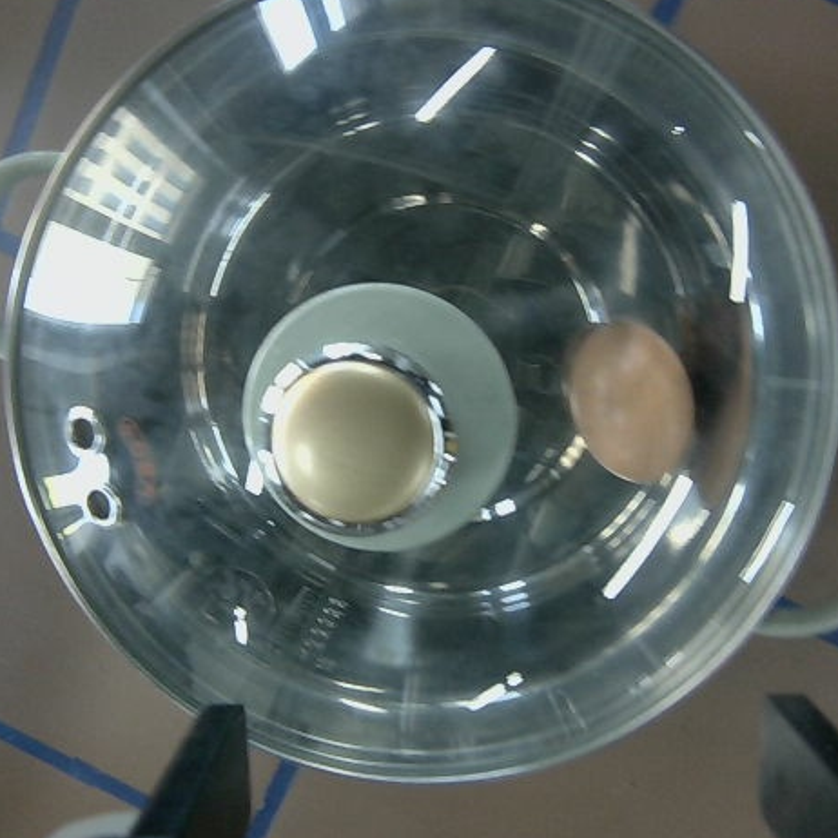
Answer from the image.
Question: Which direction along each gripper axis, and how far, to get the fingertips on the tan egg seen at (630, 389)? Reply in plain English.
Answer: That's 5.5 centimeters right, 5.3 centimeters up and 13.2 centimeters forward.

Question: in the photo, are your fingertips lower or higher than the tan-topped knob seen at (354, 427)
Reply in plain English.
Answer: In the photo, the fingertips appear lower than the tan-topped knob seen at (354, 427).

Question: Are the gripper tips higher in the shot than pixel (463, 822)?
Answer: Yes.

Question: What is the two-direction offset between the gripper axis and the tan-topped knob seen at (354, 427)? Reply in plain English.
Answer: The offset is 3.0 centimeters left and 5.2 centimeters up.

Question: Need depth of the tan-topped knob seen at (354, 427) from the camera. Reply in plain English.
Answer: 18.6 centimeters or so.

